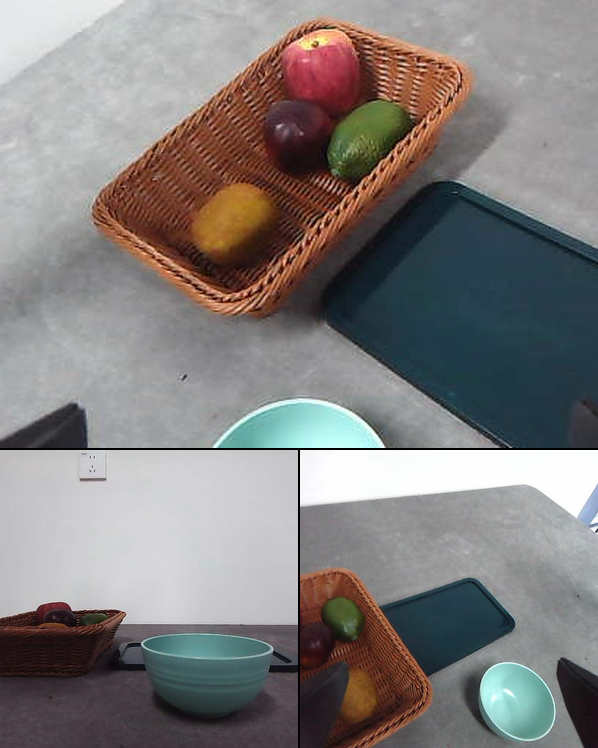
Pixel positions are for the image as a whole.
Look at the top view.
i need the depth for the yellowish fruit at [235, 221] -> approx. 19.8 inches
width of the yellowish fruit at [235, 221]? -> approx. 2.4 inches
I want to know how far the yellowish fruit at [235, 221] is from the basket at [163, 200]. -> approx. 4.1 inches
